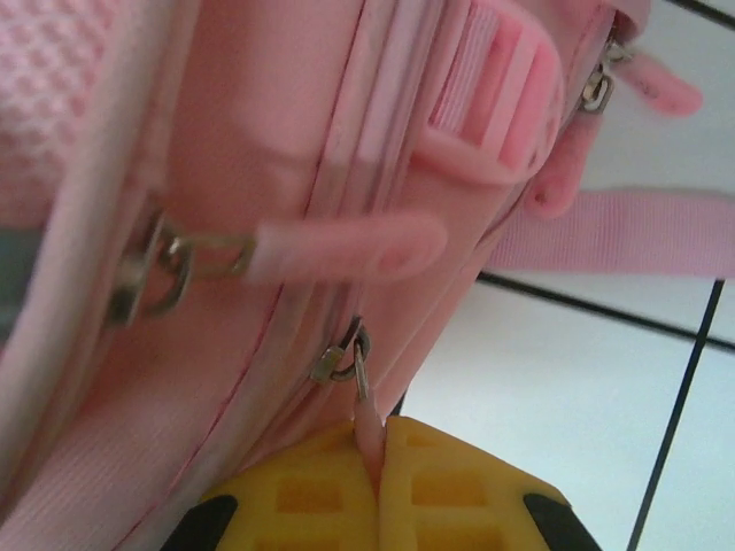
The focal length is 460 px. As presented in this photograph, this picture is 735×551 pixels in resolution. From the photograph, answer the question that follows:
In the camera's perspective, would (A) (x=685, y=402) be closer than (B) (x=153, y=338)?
No

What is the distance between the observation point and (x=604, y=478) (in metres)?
0.15

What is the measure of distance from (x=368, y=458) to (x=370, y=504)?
0.48 inches

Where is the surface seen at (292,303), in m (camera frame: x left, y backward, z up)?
(0.012, -0.073, -0.004)

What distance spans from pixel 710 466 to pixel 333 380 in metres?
0.16

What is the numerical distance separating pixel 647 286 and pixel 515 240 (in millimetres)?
50

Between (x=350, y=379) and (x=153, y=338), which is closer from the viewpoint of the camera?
(x=153, y=338)

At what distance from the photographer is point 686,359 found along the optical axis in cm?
15.5

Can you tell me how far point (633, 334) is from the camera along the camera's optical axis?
0.495ft

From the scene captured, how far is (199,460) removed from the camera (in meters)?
0.07

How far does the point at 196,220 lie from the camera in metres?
0.07

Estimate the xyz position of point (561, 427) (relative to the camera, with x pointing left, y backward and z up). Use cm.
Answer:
(-6.4, -14.9, -4.9)

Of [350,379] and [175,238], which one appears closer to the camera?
[175,238]

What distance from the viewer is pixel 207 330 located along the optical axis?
0.07 meters

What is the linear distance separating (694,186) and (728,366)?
0.215 feet

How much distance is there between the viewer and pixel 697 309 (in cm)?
15.4

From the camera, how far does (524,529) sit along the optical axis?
0.181ft

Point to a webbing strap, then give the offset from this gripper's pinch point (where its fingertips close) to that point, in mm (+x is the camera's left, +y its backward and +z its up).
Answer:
(597, 230), offset (-71, -51, 50)
